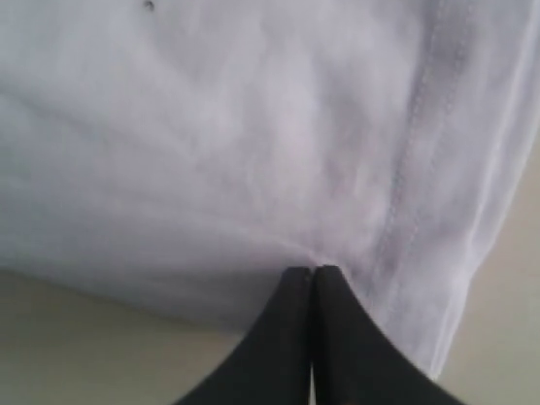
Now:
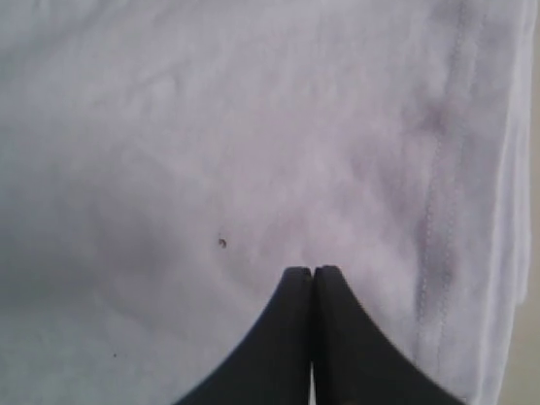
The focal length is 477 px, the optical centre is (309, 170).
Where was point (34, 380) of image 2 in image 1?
out of view
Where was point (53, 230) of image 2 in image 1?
out of view
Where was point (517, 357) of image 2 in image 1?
[520, 225]
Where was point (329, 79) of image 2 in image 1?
out of view
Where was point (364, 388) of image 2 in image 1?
on the gripper
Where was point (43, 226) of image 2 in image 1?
out of view
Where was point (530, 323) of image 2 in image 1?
out of view
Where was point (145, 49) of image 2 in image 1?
out of view
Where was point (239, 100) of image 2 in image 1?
out of view
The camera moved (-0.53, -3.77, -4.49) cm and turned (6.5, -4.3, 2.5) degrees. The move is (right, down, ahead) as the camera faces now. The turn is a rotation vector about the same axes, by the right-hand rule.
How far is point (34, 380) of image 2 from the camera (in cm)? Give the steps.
In image 1: out of view, so can't triangulate
Estimated depth ≈ 18.8 cm
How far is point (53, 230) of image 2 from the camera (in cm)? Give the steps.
In image 1: out of view, so can't triangulate
Estimated depth ≈ 19.2 cm
